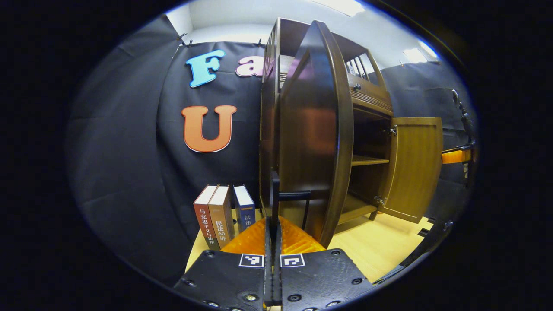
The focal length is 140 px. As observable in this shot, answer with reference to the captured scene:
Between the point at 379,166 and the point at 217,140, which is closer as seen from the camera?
the point at 379,166

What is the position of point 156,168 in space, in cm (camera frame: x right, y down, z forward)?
(-59.9, 6.0, 51.1)

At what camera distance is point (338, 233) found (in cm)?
46.3

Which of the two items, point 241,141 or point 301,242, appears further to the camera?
point 241,141

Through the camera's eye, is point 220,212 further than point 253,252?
Yes

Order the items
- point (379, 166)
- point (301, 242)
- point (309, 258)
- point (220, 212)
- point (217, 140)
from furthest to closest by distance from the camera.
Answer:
point (217, 140) → point (379, 166) → point (220, 212) → point (301, 242) → point (309, 258)

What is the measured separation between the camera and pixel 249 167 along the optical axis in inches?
30.28

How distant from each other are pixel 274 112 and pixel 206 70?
69.0 cm

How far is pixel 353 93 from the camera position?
1.160 feet

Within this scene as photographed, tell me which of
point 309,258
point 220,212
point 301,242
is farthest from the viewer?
point 220,212

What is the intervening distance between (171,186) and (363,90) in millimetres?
1064

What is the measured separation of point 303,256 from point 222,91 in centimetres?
83.7

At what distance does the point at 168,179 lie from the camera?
619 millimetres

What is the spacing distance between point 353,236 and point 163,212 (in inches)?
36.97

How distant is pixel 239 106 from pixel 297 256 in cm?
77.9

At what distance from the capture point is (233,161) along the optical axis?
2.412 feet

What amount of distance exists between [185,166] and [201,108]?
376mm

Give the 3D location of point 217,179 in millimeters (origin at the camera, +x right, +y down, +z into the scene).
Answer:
(-321, 141, 721)

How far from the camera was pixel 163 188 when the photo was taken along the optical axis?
0.55 metres

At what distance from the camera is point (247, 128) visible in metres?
0.73

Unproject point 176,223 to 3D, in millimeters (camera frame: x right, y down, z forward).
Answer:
(-592, 449, 592)

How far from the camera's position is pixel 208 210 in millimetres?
295

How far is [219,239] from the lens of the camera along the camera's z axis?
12.55 inches
